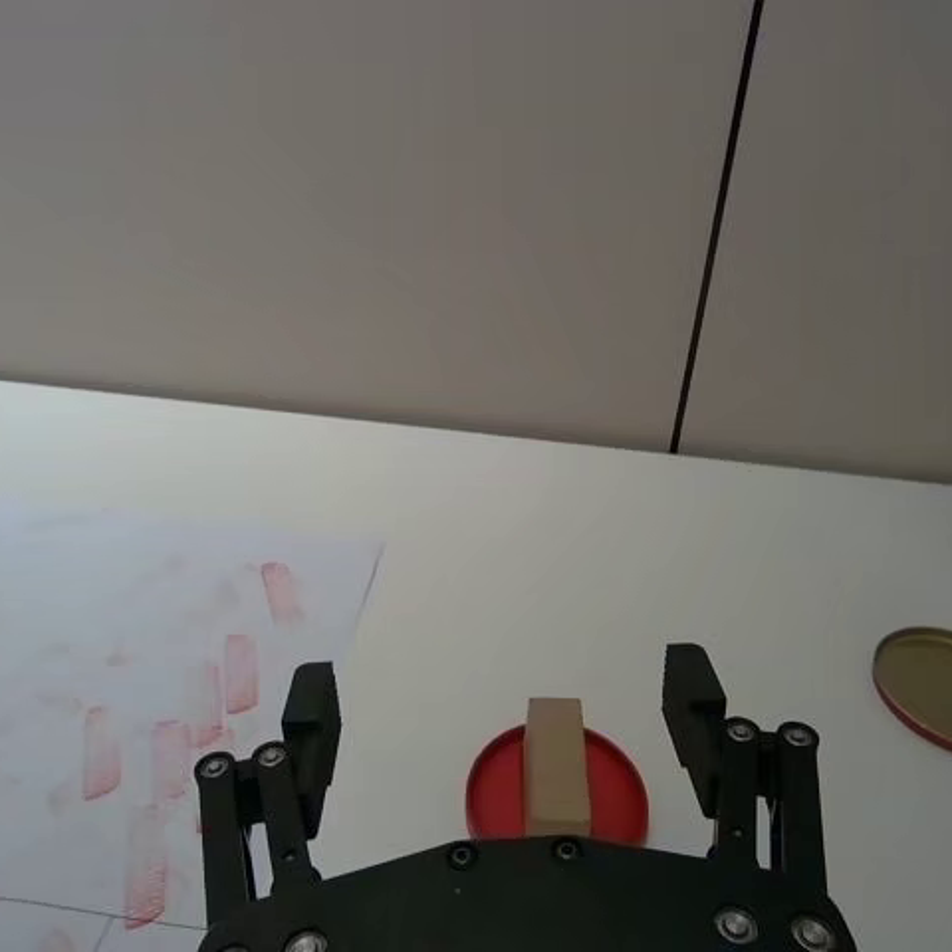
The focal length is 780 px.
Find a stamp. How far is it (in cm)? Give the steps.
Pixel: (556, 762)
Endpoints: (526, 767), (586, 767)
Size in pixels = 586 - 526 = 60 px
Real size ≈ 1.9 cm
Distance from the camera = focal length * real size / size in pixels = 780 * 1.9 / 60 = 24.7 cm
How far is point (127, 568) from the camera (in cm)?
37.0
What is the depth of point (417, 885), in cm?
11.5
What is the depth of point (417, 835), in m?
0.270
